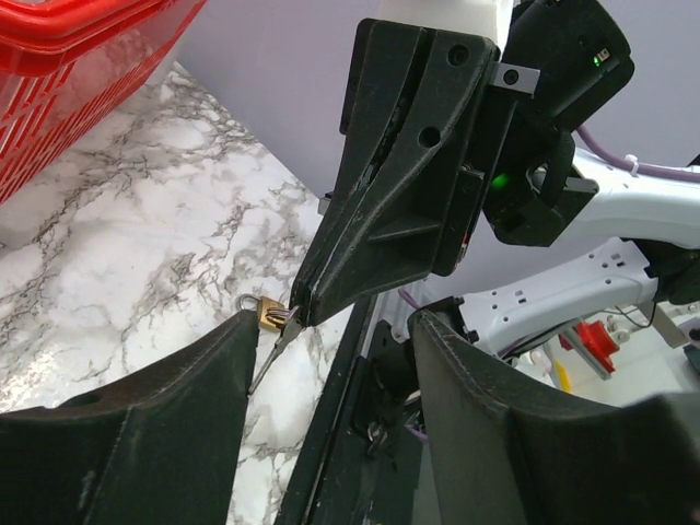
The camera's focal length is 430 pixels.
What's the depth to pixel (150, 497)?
2.8 inches, roughly.
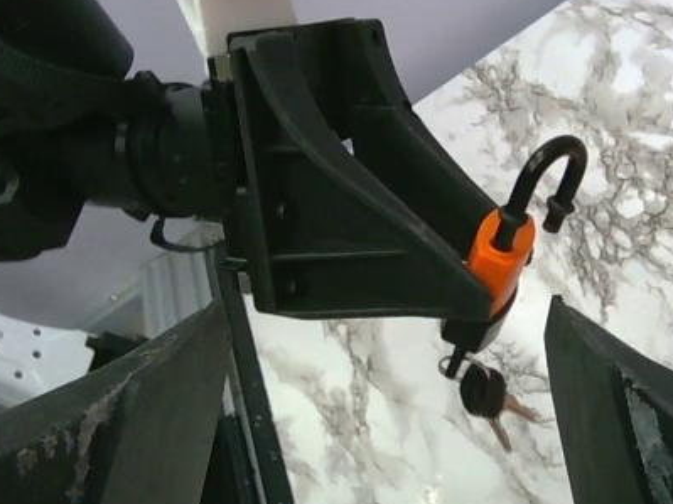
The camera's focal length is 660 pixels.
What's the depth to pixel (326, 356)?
24.0 inches, roughly.
